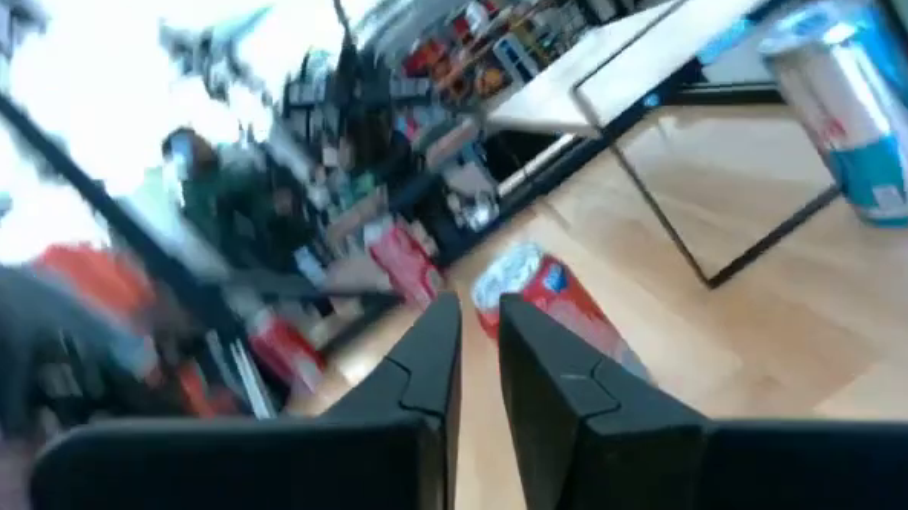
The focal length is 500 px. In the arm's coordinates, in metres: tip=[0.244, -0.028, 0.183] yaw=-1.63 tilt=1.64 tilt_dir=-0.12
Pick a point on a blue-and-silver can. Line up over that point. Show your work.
Blue-and-silver can: pixel (841, 68)
Going straight down, the gripper lands: below the image
Offset right in the image ≈ 0.192 m
Offset up in the image ≈ 0.171 m
Image right, in the arm's axes = (cos(yaw), sin(yaw)) = (cos(-1.63), sin(-1.63)) = (-0.059, -0.998)
Image up, in the arm's axes = (-sin(yaw), cos(yaw)) = (0.998, -0.059)
Move = offset right * image right + offset up * image up = 0.192 * (-0.059, -0.998) + 0.171 * (0.998, -0.059) = (0.159, -0.202) m
Target = tip + move = (0.244, -0.028) + (0.159, -0.202) = (0.403, -0.230) m
Length of the move = sqrt(0.159^2 + (-0.202)^2) = 0.257 m
Lined up to begin with (within 0.02 m)? 0.257 >= 0.02, so no
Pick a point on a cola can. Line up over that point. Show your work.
Cola can: pixel (527, 273)
Going straight down, the gripper lands: below the image
Offset right in the image ≈ -0.002 m
Offset up in the image ≈ 0.173 m
Image right, in the arm's axes = (cos(yaw), sin(yaw)) = (cos(-1.63), sin(-1.63)) = (-0.059, -0.998)
Image up, in the arm's axes = (-sin(yaw), cos(yaw)) = (0.998, -0.059)
Move = offset right * image right + offset up * image up = -0.002 * (-0.059, -0.998) + 0.173 * (0.998, -0.059) = (0.173, -0.008) m
Target = tip + move = (0.244, -0.028) + (0.173, -0.008) = (0.417, -0.036) m
Length of the move = sqrt(0.173^2 + (-0.008)^2) = 0.173 m
Lined up to begin with (within 0.02 m)? 0.173 >= 0.02, so no
